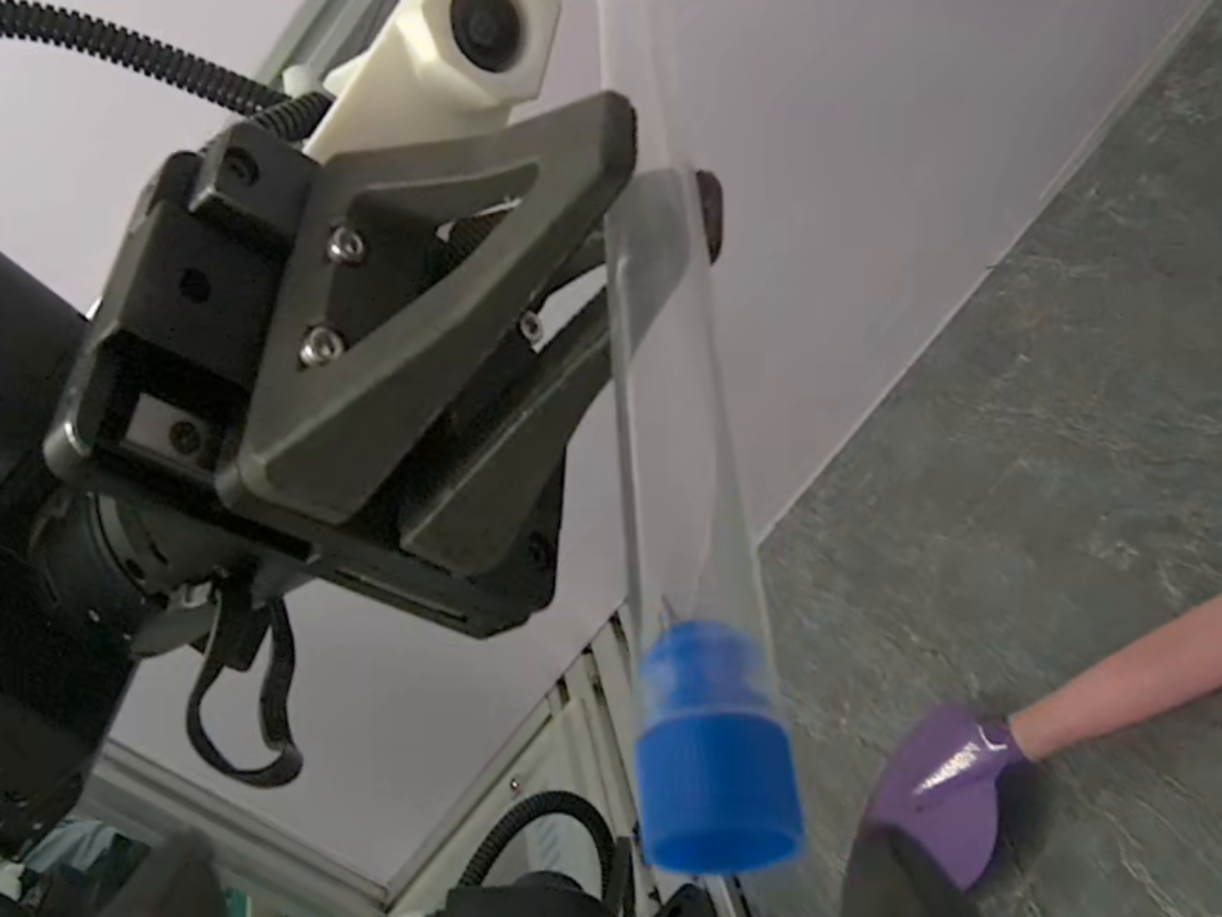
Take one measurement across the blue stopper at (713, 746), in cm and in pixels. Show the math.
Real size ≈ 1.5 cm
Endpoints: (635, 756), (789, 738)
Size in the image = √((789 − 635)² + (756 − 738)²) = 155 px
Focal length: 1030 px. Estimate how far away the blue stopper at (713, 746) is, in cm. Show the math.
Distance = focal length × real size / size in the image = 1030 × 1.5 / 155 = 10.0 cm
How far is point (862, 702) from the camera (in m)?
0.50
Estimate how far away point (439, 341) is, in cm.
15.4
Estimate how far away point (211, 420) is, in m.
0.18
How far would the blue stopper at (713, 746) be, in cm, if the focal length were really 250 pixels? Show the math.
Distance = focal length × real size / size in the image = 250 × 1.5 / 155 = 2.4 cm
